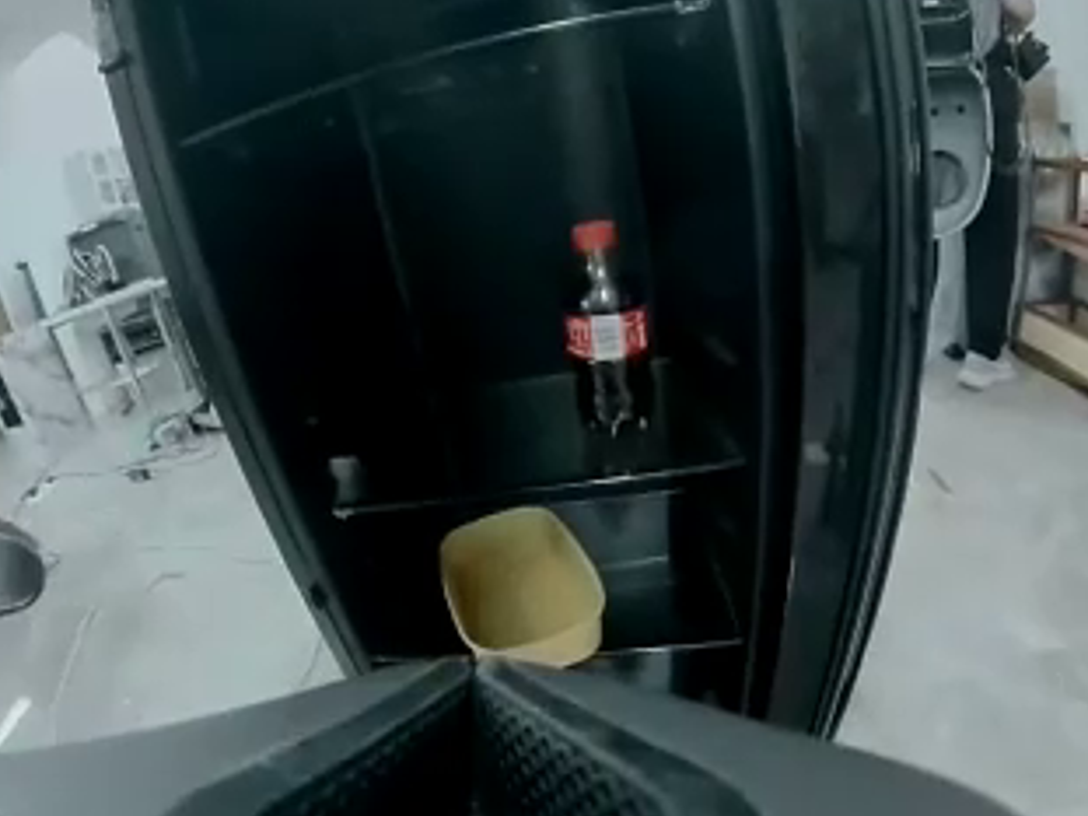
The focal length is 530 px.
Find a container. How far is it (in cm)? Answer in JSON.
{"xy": [523, 590], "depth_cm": 43.3}
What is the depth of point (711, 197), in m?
0.279
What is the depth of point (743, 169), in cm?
23.1
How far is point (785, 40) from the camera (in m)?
0.170
